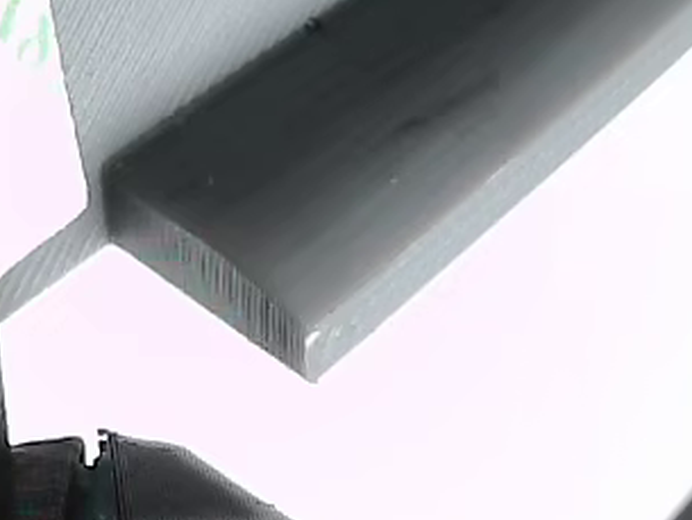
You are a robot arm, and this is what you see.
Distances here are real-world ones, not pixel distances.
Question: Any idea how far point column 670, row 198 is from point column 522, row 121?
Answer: Approx. 11.2 inches

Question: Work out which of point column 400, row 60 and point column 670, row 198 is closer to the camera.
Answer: Point column 400, row 60

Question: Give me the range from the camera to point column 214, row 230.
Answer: Approx. 4.5 inches

